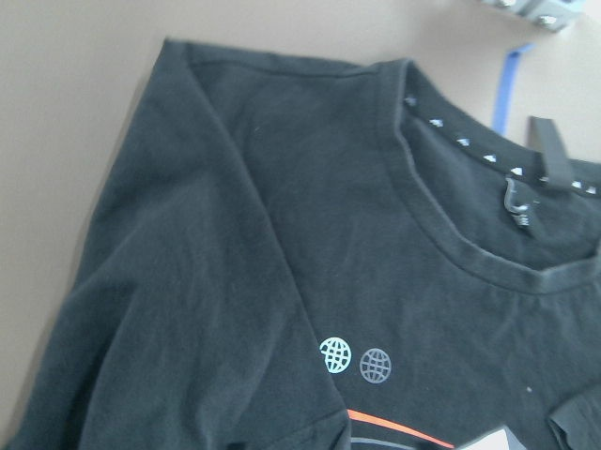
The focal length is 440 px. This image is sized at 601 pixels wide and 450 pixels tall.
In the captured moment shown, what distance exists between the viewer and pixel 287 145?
24.5cm

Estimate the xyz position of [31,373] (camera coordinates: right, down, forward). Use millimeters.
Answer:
(-121, 66, 196)

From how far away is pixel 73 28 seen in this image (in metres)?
0.235

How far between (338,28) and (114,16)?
0.431ft

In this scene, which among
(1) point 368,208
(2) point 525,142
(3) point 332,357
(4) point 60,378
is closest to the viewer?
(4) point 60,378

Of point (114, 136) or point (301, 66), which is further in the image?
point (301, 66)

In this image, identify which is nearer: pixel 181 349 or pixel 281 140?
pixel 181 349

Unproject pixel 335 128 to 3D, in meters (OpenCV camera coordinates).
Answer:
(0.020, -0.057, 0.253)

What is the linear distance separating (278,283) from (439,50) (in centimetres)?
18.7

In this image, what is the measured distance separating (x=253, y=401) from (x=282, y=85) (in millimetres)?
170

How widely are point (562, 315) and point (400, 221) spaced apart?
0.115 m

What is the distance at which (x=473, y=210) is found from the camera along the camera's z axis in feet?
0.867

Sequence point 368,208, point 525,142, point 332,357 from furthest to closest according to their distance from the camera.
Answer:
point 525,142 > point 368,208 > point 332,357

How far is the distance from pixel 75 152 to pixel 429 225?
19.4 centimetres

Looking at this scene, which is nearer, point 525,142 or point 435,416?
point 435,416

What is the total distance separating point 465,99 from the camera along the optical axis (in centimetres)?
28.4

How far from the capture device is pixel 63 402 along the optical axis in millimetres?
191

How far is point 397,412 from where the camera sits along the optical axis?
0.227 m

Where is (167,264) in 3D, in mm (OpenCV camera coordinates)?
(-66, 18, 216)

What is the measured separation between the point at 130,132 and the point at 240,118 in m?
0.057

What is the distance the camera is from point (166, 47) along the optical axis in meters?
0.242

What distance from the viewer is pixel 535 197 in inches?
10.85

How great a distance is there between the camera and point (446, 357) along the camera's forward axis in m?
0.241
